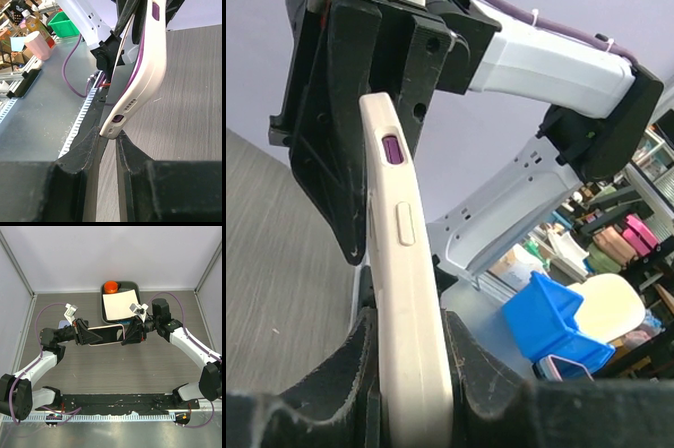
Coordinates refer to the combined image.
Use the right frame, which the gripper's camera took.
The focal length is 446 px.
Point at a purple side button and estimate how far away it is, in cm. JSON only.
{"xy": [391, 150], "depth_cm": 13.7}
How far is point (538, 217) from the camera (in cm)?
53.2
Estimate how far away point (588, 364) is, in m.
0.955
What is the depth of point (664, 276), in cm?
441.9
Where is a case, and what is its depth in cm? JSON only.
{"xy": [409, 317], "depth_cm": 9.4}
